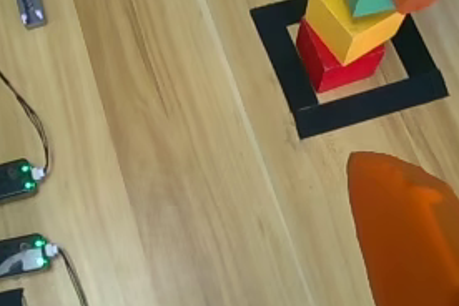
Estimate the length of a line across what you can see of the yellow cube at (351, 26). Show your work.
Real size ≈ 5.0 cm
Edge pixels: (310, 3), (382, 44)
Size in the image = √((382 − 310)² + (44 − 3)²) = 83 px
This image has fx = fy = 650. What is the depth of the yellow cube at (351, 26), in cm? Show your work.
Distance from the camera = focal length × real size ÷ size in the image = 650 × 5.0 ÷ 83 = 39.2 cm
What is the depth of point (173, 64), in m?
0.456
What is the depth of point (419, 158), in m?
0.416
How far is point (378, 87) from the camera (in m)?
0.434
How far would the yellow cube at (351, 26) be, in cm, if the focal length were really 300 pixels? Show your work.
Distance from the camera = focal length × real size ÷ size in the image = 300 × 5.0 ÷ 83 = 18.1 cm
